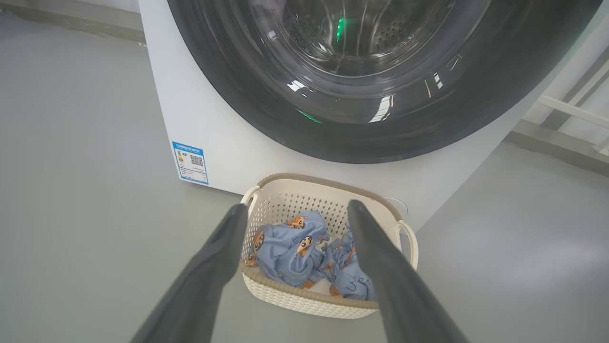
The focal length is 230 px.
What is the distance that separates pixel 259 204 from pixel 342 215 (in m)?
0.194

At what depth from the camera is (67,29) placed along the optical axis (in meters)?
1.139

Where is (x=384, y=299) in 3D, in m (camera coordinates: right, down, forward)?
(0.024, 0.035, 0.071)

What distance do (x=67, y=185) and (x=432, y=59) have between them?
78.5cm

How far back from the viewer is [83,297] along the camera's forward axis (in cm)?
38.2

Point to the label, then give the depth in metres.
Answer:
(191, 162), 0.521 metres

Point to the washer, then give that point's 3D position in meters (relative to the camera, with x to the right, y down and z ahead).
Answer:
(237, 152), at (-0.138, -0.064, 0.481)

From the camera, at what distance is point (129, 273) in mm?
424

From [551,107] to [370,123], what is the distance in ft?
5.504

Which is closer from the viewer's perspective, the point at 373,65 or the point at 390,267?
the point at 390,267

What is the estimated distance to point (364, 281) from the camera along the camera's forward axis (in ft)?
1.325

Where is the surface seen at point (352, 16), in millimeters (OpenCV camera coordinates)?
(70, -249, 342)

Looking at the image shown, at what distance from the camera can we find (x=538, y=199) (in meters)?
0.885

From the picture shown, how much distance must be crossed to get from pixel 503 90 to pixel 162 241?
2.046 ft

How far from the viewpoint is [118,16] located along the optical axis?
3.814 feet

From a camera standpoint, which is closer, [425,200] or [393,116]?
[393,116]

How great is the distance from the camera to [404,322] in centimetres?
6.0

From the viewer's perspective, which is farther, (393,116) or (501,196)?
(501,196)

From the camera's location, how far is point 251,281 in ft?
1.111
